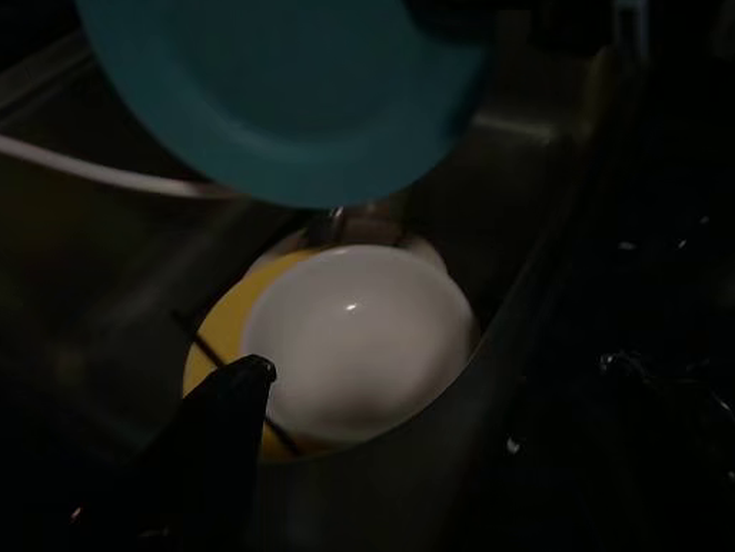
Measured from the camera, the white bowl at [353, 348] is 39.8 cm away.
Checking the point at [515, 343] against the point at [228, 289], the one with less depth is the point at [515, 343].
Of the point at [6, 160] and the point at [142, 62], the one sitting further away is the point at [6, 160].
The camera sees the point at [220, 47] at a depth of 28.3 cm.
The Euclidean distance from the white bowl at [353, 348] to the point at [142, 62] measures 21.6 cm.
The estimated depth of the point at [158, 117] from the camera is 30.6 cm.
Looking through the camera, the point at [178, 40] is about 28.6 cm away.
